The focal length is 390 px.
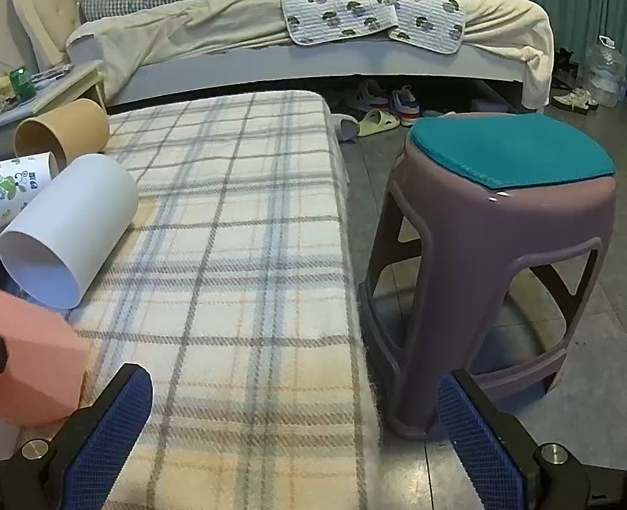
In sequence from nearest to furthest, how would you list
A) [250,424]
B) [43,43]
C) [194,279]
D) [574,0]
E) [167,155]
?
[250,424], [194,279], [167,155], [43,43], [574,0]

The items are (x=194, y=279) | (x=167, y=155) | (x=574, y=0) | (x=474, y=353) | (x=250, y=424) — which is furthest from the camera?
(x=574, y=0)

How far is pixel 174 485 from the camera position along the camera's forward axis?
0.146 metres

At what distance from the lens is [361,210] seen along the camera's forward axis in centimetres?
115.6

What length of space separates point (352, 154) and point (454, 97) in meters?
0.728

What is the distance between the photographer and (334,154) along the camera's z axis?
0.363 meters

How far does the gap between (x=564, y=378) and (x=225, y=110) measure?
0.827 meters

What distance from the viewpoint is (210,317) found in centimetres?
22.0

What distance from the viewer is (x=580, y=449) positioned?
566mm

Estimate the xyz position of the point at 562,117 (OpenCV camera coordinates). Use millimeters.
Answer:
(1381, -760, 1734)

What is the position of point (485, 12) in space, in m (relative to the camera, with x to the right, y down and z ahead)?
(0.660, -0.912, 1.162)

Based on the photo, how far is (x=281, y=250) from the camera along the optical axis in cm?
26.0

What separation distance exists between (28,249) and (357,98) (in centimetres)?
156.0

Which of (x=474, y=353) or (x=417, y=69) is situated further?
(x=417, y=69)

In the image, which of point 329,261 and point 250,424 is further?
point 329,261

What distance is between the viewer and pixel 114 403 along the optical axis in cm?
8.7

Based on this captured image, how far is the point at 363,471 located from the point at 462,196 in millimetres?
335

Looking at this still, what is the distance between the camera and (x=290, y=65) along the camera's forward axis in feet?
4.265

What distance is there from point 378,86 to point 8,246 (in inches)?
64.02

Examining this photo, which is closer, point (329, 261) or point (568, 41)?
point (329, 261)

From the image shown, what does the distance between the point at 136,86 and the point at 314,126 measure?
126.2cm

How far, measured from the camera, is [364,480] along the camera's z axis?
0.483 ft

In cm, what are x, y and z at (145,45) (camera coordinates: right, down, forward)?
(-62.8, -80.1, 123.0)
